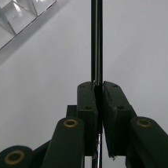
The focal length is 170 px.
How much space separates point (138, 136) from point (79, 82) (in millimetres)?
138

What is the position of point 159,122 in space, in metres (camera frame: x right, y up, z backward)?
(0.078, -0.039, -0.176)

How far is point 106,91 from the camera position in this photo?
0.094 m

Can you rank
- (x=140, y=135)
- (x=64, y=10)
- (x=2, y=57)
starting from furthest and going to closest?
1. (x=64, y=10)
2. (x=2, y=57)
3. (x=140, y=135)

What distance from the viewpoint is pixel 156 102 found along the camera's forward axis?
185mm

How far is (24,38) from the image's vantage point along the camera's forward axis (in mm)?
225

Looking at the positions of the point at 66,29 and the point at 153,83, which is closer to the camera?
the point at 153,83

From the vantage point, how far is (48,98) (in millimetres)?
190

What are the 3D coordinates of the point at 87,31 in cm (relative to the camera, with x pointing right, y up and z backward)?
(0.5, 7.1, -22.8)

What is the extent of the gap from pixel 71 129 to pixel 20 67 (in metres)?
0.163

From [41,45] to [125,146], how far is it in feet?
0.587

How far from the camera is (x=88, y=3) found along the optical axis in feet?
0.814

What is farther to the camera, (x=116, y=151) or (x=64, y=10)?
(x=64, y=10)

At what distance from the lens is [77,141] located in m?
0.061

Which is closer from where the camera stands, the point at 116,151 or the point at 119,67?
the point at 116,151

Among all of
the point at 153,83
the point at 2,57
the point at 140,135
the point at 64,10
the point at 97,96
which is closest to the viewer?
the point at 140,135

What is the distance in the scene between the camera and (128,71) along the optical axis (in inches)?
7.90

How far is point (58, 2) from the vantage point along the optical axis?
0.251 m

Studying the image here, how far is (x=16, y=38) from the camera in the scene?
0.226 meters

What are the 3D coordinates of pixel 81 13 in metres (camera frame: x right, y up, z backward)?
(-0.004, 0.099, -0.240)

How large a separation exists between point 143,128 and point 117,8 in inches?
8.46

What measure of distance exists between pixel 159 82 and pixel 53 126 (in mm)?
127

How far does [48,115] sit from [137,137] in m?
0.132
